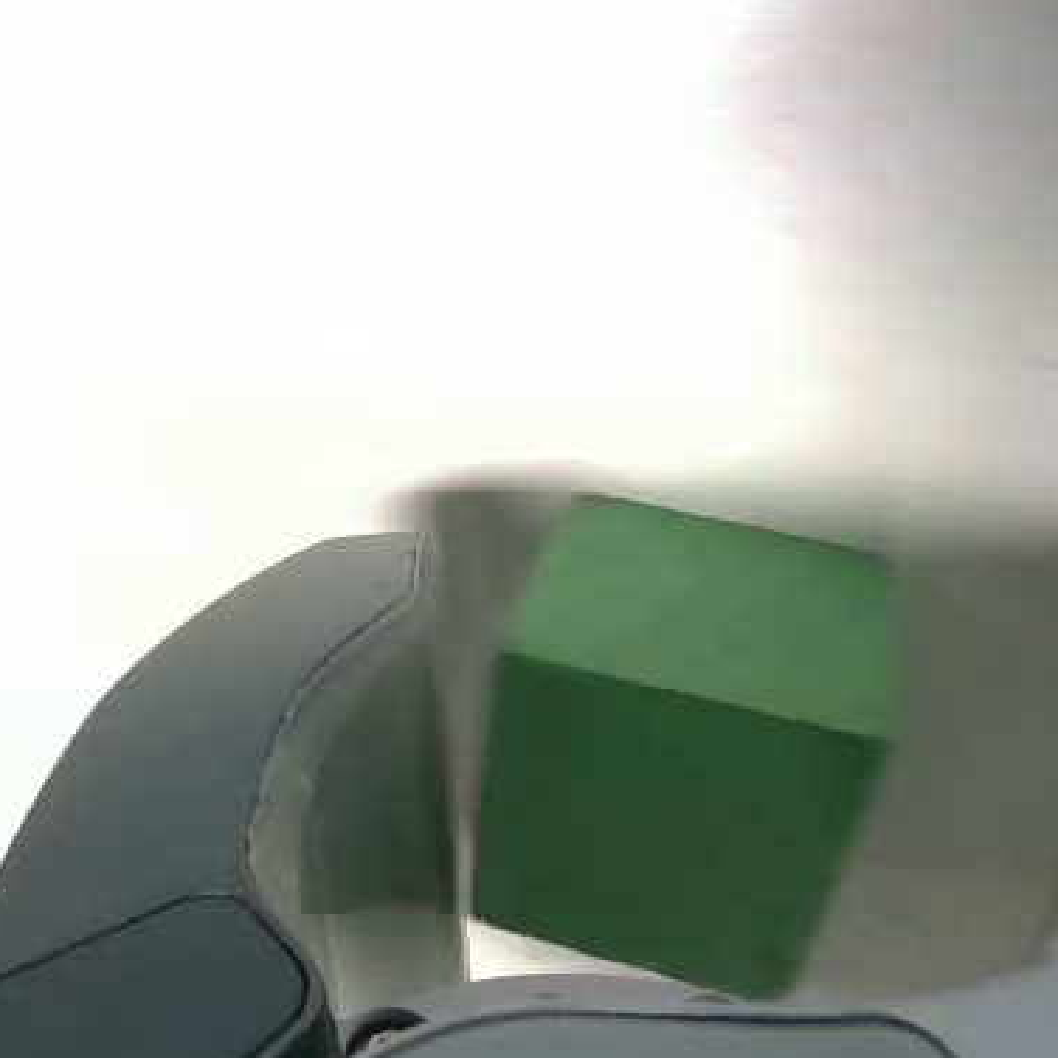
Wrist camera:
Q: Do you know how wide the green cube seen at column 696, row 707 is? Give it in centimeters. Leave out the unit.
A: 3.8
